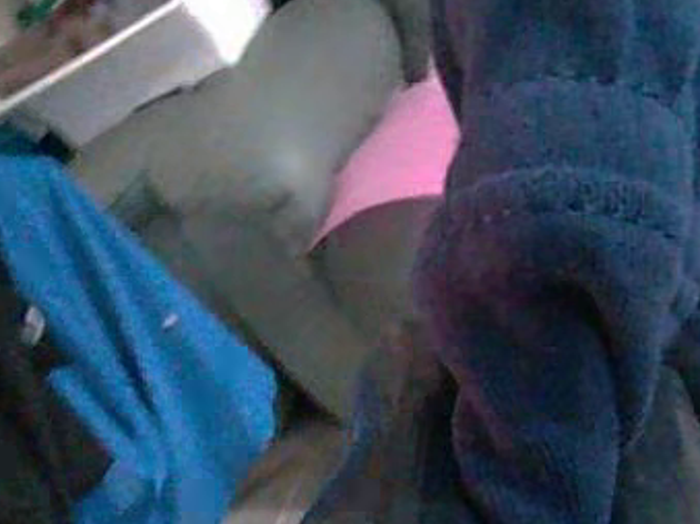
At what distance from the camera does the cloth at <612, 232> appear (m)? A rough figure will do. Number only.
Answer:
0.06
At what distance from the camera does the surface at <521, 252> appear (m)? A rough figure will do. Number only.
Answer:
0.06
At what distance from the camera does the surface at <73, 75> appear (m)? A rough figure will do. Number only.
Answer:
1.22
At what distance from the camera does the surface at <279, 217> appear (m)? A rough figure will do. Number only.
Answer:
1.04
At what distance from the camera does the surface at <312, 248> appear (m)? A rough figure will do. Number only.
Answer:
1.04
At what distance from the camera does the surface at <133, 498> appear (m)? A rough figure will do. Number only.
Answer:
1.01
